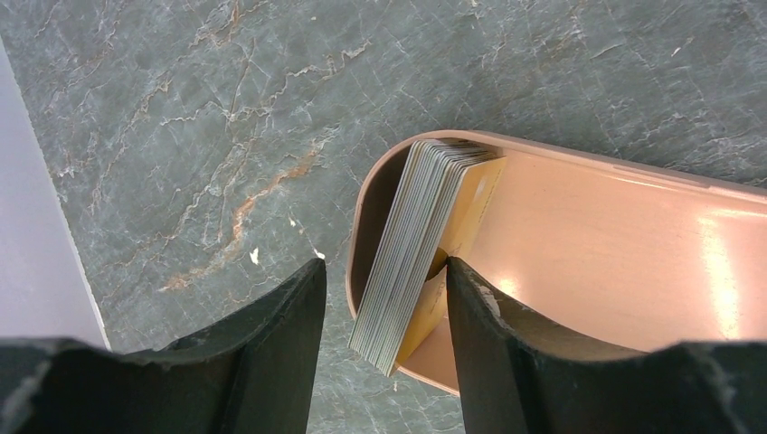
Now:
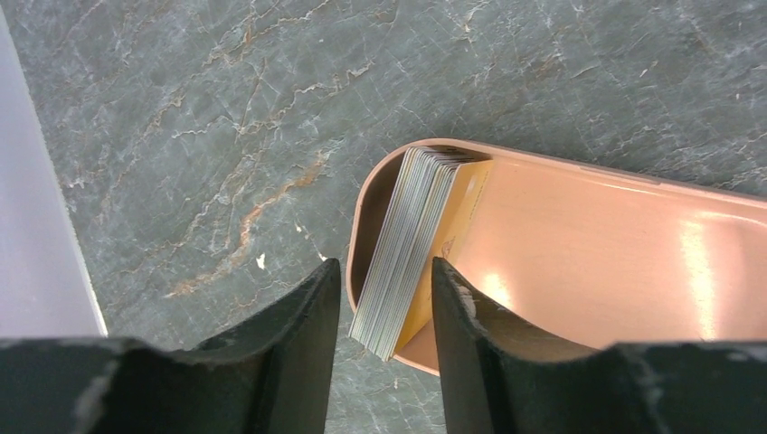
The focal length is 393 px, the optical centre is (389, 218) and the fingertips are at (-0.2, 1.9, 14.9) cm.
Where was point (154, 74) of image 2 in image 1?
[139, 57]
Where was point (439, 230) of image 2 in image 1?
[446, 232]
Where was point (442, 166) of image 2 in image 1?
[452, 163]
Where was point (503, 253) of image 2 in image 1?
[518, 256]
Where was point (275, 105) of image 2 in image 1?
[266, 90]
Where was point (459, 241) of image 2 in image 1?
[470, 243]
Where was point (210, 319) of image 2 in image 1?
[205, 315]
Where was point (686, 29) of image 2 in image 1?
out of view
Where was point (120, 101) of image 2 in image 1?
[106, 86]
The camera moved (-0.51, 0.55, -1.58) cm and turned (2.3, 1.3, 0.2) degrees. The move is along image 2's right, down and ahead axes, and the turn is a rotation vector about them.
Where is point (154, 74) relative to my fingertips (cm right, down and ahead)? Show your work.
Same point in image 1: (139, 57)
Lens distortion: small
Corrected for the turn = (139, 57) rotated by (-2.3, -1.3, -0.2) degrees = (130, 74)
Parallax in x = 130 - 154 = -24 px
Pixels from centre = 130 - 389 = -259 px
Depth = (focal length · move right - pixels from centre · move ahead) / parallax = (393 · (-0.51) - (-259) · (-1.58)) / (-24) = (-200.43 - 409.22) / (-24) = -609.65 / (-24) = 25.4 cm
Right of the camera ≈ -15.4 cm
Down from the camera ≈ -9.4 cm
From the fingertips = (right, down, depth) - fingertips = (-15.4, -9.4, 25.4) - (-0.2, 1.9, 14.9) = (-15.2, -11.3, 10.5) cm
If I closed now, would that point be between the fingertips? no
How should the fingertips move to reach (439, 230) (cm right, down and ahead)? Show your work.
Same point in image 1: (446, 232)
Lens distortion: small
Corrected for the turn = (446, 232) rotated by (-2.3, -1.3, -0.2) degrees = (437, 248)
Parallax in y = 248 - 230 = 18 px
Pixels from centre = 248 - 218 = 30 px
Depth = (focal length · move down - pixels from centre · move ahead) / parallax = (393 · 0.55 - 30 · (-1.58)) / 18 = (216.15 - (-47.4)) / 18 = 263.55 / 18 = 14.6 cm
Right of the camera = (x - centre x) · depth / focal length = (439 - 389) · 14.6 / 393 = 1.9 cm
Down from the camera = (y - centre y) · depth / focal length = (230 - 218) · 14.6 / 393 = 0.4 cm
From the fingertips = (right, down, depth) - fingertips = (1.9, 0.4, 14.6) - (-0.2, 1.9, 14.9) = (2.1, -1.5, -0.3) cm
If I closed now, would that point be between the fingertips? maybe
